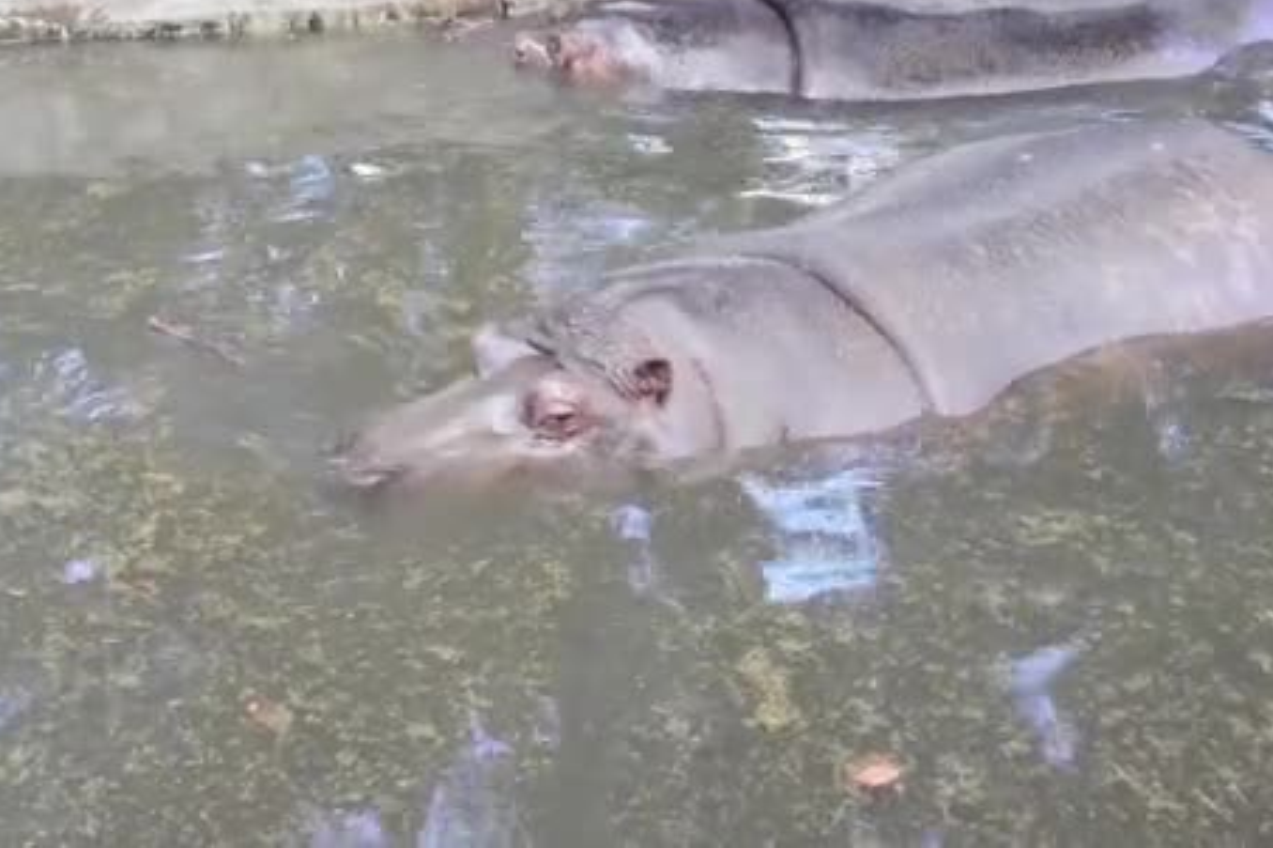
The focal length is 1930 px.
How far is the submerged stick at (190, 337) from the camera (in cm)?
487.5
